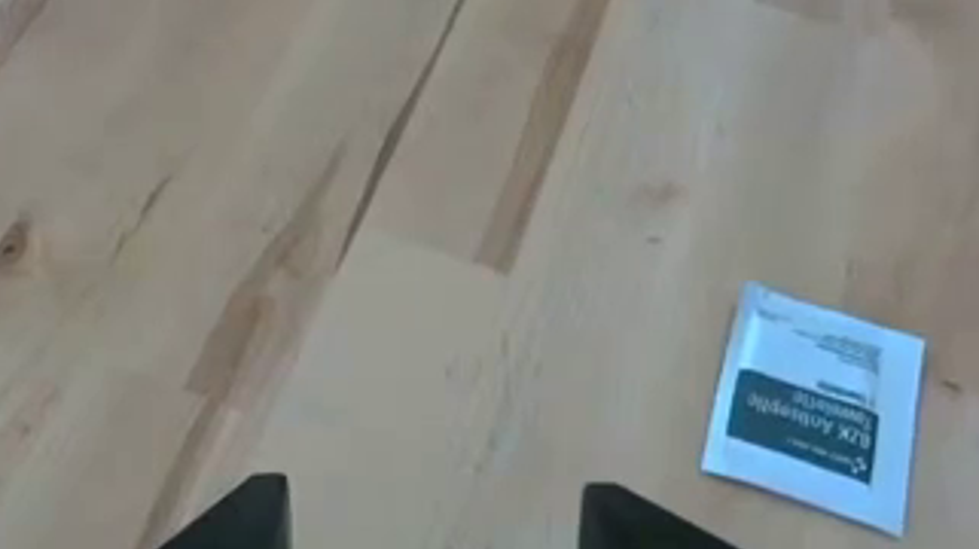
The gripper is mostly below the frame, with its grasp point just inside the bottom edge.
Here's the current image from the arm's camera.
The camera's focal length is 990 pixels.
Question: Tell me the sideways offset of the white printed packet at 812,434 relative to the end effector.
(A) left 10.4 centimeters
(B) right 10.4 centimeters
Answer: B

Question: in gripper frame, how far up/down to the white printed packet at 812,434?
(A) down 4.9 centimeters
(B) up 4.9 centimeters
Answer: A

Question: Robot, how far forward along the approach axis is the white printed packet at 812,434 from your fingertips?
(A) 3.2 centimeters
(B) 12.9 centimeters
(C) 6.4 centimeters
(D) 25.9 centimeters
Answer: B

